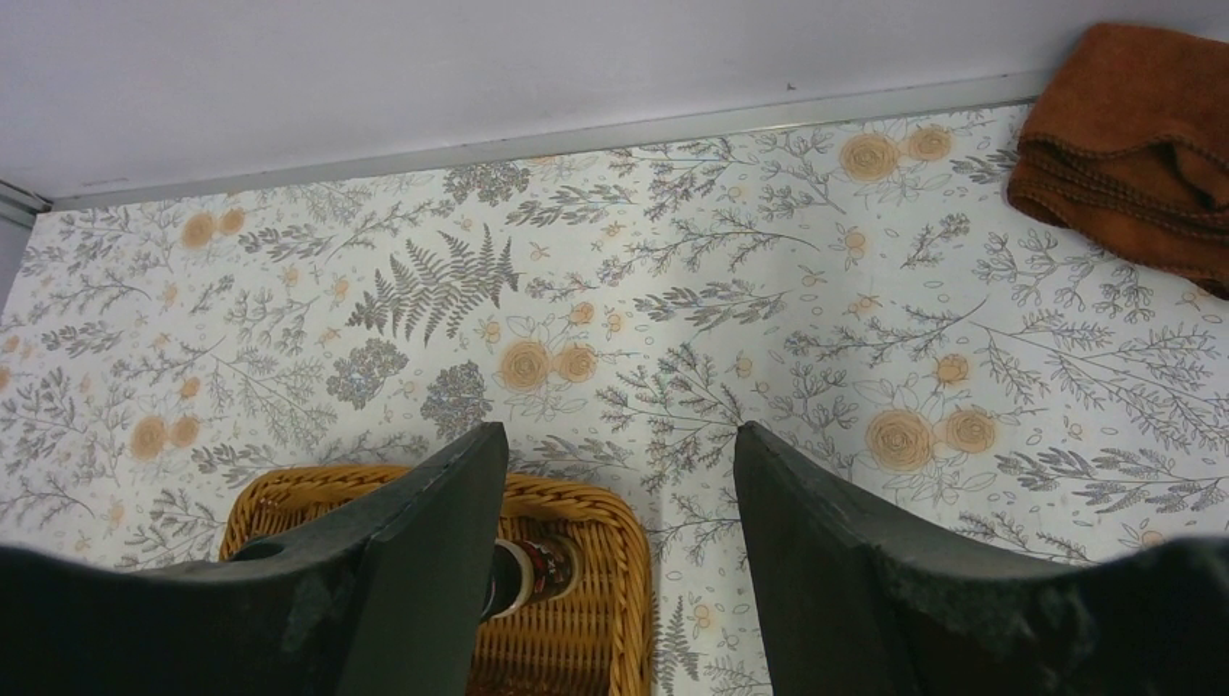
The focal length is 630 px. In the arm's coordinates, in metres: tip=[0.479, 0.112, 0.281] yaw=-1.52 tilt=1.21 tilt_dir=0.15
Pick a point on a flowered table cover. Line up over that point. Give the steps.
Flowered table cover: pixel (629, 297)
Where the gripper would land: (735, 514)
Offset right in the image ≈ -0.068 m
Offset up in the image ≈ 0.157 m
Image right, in the arm's axes = (cos(yaw), sin(yaw)) = (cos(-1.52), sin(-1.52)) = (0.051, -0.999)
Image up, in the arm's axes = (-sin(yaw), cos(yaw)) = (0.999, 0.051)
Move = offset right · image right + offset up · image up = -0.068 · (0.051, -0.999) + 0.157 · (0.999, 0.051) = (0.153, 0.076) m
Target = tip + move = (0.479, 0.112) + (0.153, 0.076) = (0.632, 0.188) m
Length of the move = √(0.153² + 0.076²) = 0.171 m
Lined up before moving (within 0.02 m)? 0.171 ≥ 0.02, so no
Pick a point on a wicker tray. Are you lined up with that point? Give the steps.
Wicker tray: pixel (570, 645)
Where the gripper would land: (735, 514)
Offset right in the image ≈ -0.108 m
Offset up in the image ≈ -0.081 m
Image right, in the arm's axes = (cos(yaw), sin(yaw)) = (cos(-1.52), sin(-1.52)) = (0.051, -0.999)
Image up, in the arm's axes = (-sin(yaw), cos(yaw)) = (0.999, 0.051)
Move = offset right · image right + offset up · image up = -0.108 · (0.051, -0.999) + (-0.081) · (0.999, 0.051) = (-0.086, 0.104) m
Target = tip + move = (0.479, 0.112) + (-0.086, 0.104) = (0.393, 0.216) m
Length of the move = √((-0.086)² + 0.104²) = 0.135 m
Lined up (within 0.02 m)? 0.135 ≥ 0.02, so no
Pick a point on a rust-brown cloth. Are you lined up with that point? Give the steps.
Rust-brown cloth: pixel (1119, 177)
Where the gripper would land: (735, 514)
Offset right in the image ≈ 0.239 m
Offset up in the image ≈ 0.184 m
Image right, in the arm's axes = (cos(yaw), sin(yaw)) = (cos(-1.52), sin(-1.52)) = (0.051, -0.999)
Image up, in the arm's axes = (-sin(yaw), cos(yaw)) = (0.999, 0.051)
Move = offset right · image right + offset up · image up = 0.239 · (0.051, -0.999) + 0.184 · (0.999, 0.051) = (0.196, -0.229) m
Target = tip + move = (0.479, 0.112) + (0.196, -0.229) = (0.675, -0.117) m
Length of the move = √(0.196² + (-0.229)²) = 0.301 m
Lined up (within 0.02 m)? 0.301 ≥ 0.02, so no
